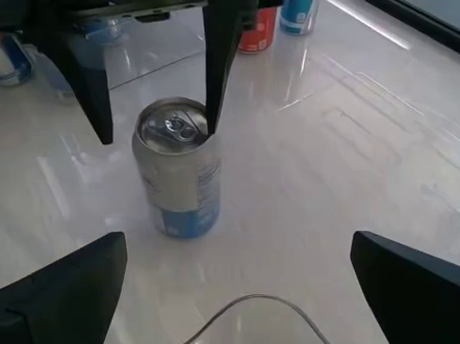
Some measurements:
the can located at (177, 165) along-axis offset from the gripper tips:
0.125 m
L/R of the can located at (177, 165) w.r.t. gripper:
left
